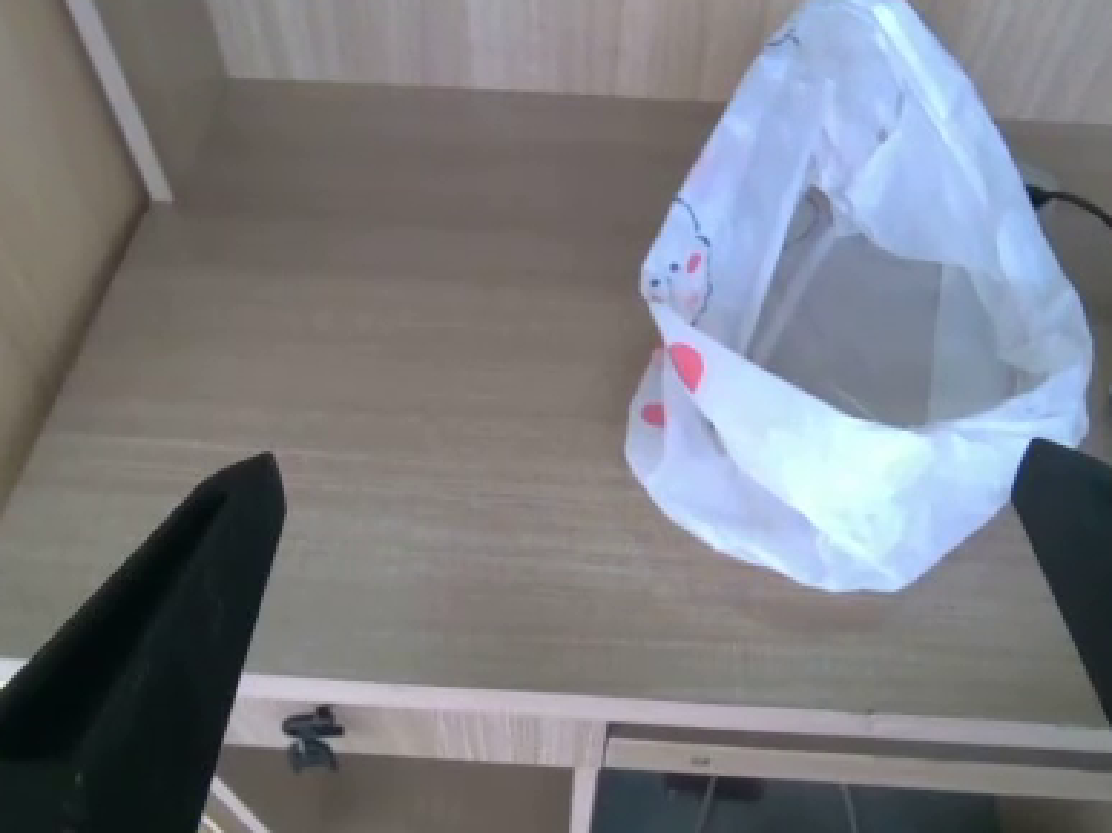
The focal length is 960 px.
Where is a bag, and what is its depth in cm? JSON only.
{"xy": [874, 357], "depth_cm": 54.7}
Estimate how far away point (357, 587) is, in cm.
46.4
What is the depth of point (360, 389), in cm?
53.3
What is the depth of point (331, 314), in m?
0.565
